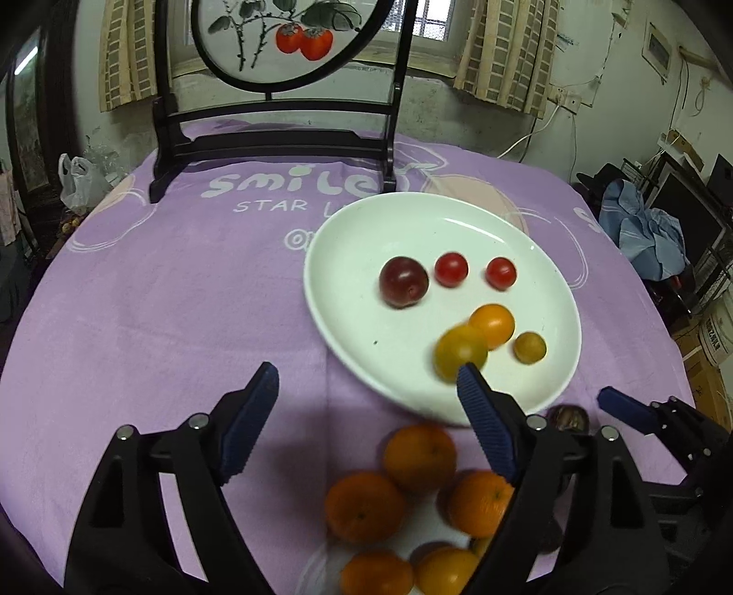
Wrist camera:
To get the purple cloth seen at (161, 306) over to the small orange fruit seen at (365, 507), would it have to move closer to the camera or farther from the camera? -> Closer
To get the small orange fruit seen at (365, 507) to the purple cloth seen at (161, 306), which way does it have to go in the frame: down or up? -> Up
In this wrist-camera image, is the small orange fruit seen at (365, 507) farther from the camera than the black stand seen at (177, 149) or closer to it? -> Closer
